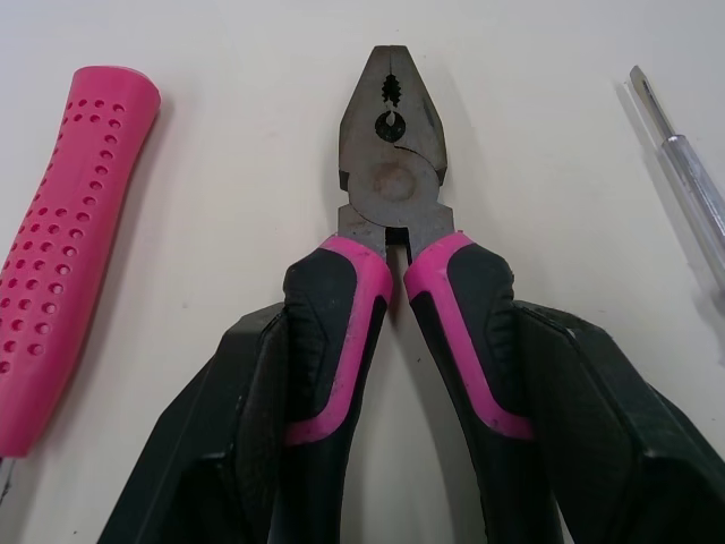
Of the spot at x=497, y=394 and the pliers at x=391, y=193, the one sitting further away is the pliers at x=391, y=193.
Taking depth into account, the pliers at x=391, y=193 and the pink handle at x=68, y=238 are 3.1 inches apart.
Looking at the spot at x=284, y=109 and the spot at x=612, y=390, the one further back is the spot at x=284, y=109.
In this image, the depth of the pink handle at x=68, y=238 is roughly 4.1 inches.
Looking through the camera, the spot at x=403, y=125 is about 4.6 inches away.
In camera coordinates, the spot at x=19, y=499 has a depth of 3.7 inches.
